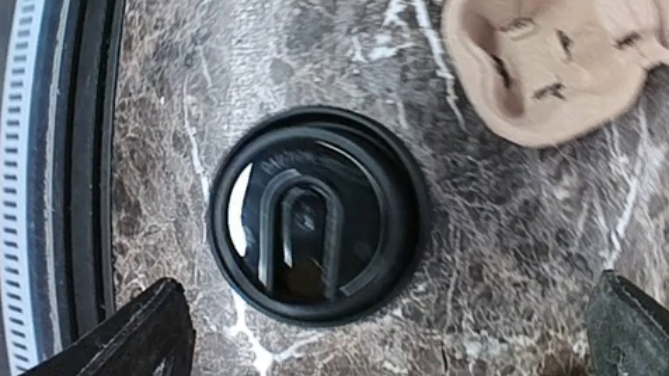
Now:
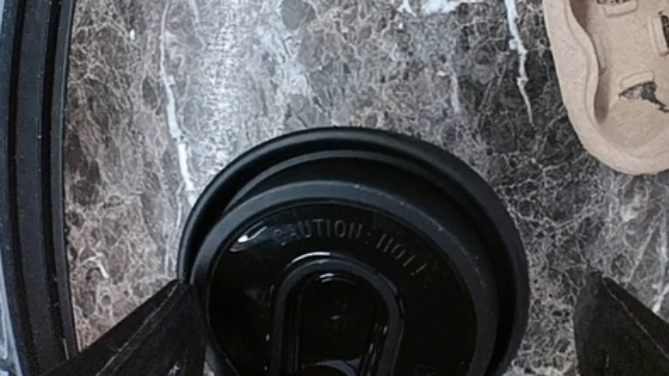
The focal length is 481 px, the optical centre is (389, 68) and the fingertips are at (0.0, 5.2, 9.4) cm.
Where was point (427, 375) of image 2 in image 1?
[361, 249]
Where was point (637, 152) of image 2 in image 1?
[537, 129]
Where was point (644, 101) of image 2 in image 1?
[551, 98]
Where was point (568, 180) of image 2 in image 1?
[501, 170]
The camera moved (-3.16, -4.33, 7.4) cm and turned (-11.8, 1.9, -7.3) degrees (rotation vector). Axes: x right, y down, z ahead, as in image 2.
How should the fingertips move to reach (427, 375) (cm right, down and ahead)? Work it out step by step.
In image 1: (361, 249)
Lens distortion: too large to triangulate
Depth ≈ 9.2 cm
Right of the camera ≈ 0.8 cm
Down from the camera ≈ 6.8 cm
From the fingertips = (right, down, depth) - fingertips = (0.8, 6.8, 9.2) - (0.0, 5.2, 9.4) = (0.8, 1.6, -0.2) cm
Between the fingers? maybe
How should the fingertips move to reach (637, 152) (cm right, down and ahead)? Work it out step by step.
In image 1: (537, 129)
Lens distortion: too large to triangulate
Depth ≈ 17.4 cm
Right of the camera ≈ 10.0 cm
Down from the camera ≈ 3.4 cm
From the fingertips = (right, down, depth) - fingertips = (10.0, 3.4, 17.4) - (0.0, 5.2, 9.4) = (10.0, -1.8, 8.0) cm
Between the fingers? no
